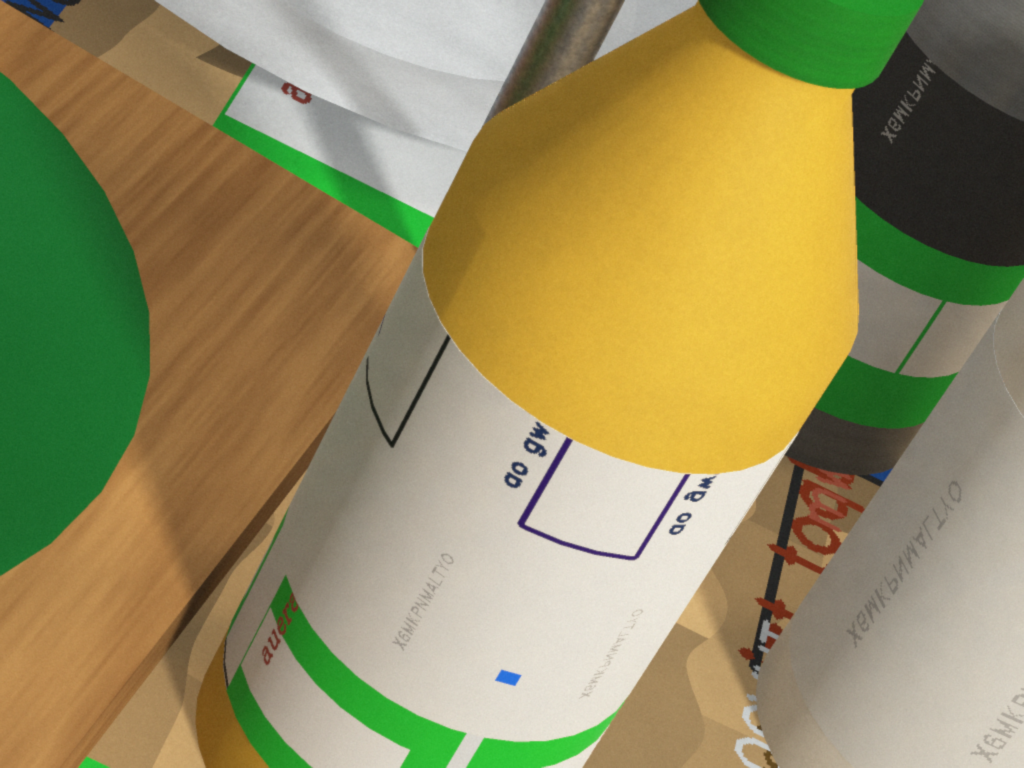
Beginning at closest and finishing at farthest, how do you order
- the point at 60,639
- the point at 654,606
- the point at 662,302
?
the point at 662,302
the point at 654,606
the point at 60,639

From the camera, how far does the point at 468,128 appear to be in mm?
629

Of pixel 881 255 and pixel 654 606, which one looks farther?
pixel 881 255

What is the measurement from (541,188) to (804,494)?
220 millimetres

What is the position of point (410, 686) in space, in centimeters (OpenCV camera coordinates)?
(-1.6, 4.8, 43.8)

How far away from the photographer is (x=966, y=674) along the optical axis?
0.50 metres

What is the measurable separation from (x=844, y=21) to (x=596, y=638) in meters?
0.11

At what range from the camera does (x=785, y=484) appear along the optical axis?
60.3 centimetres

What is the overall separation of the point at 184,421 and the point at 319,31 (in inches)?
6.42

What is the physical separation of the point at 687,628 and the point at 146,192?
0.461 ft

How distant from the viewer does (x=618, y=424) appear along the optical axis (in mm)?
401

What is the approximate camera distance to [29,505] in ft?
1.51

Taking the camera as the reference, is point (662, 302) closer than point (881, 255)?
Yes

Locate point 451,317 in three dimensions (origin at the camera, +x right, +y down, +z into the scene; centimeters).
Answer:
(-0.9, -1.0, 41.0)

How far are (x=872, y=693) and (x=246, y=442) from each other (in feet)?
0.41

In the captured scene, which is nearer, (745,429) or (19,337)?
(745,429)

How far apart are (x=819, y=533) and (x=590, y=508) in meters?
0.19

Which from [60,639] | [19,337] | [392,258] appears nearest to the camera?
[60,639]

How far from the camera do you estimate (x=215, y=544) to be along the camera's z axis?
49.3 centimetres

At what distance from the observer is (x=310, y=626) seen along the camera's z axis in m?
0.45

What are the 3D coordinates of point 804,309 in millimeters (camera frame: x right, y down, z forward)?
(43, -11, 401)

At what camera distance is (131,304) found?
1.662 ft

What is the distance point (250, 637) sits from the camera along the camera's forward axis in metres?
0.46
